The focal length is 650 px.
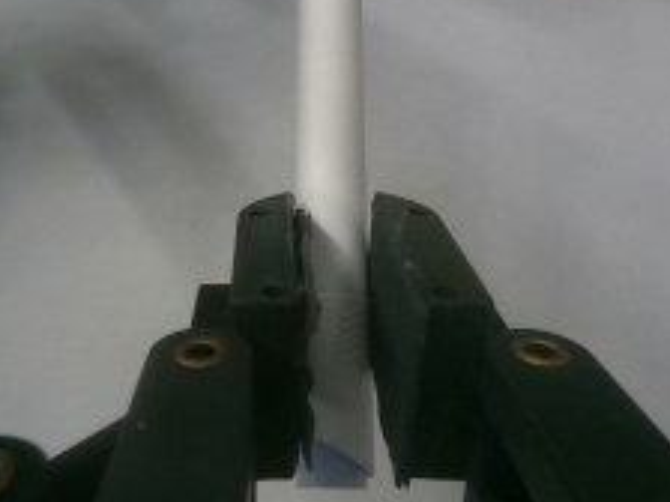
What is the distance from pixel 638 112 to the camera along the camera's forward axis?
21.8cm

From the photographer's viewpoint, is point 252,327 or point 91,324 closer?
point 252,327

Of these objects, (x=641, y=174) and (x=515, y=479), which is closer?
(x=515, y=479)

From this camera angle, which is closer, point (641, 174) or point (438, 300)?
point (438, 300)

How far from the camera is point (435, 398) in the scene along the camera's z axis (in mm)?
76

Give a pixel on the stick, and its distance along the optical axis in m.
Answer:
(330, 37), 0.097 m

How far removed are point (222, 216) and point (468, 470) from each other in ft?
0.522

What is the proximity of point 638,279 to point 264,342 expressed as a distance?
0.141 m

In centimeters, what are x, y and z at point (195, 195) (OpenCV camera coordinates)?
(-5.1, -2.0, 23.3)

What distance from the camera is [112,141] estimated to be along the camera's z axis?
261 mm

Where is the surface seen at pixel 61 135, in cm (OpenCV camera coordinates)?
(-11.9, -5.0, 26.9)

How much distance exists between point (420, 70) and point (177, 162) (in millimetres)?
99

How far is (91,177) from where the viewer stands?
0.250 meters

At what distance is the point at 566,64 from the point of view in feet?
0.780

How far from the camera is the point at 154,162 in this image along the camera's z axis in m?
0.247

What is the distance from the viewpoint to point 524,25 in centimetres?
25.4

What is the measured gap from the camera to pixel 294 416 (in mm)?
78
